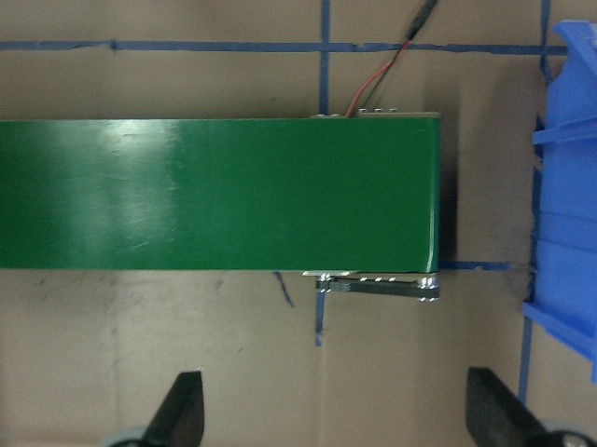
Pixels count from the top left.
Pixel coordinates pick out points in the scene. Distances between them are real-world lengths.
Measured point to point, pixel (39, 26) and pixel (534, 236) are 60cm apart.
For pixel (534, 236) versus pixel (394, 149), the deeper object is pixel (534, 236).
The depth of pixel (229, 388) is 52cm.
The estimated depth of pixel (525, 304) from the camera is 48cm.
Relative to the camera, pixel (357, 304) sits at a depth of 50cm.
Seen from the camera, pixel (520, 375) lies at a depth of 50cm.
Pixel (39, 26) has a depth from the camera of 48cm.
From pixel (394, 149) to pixel (357, 304) it is 19cm.
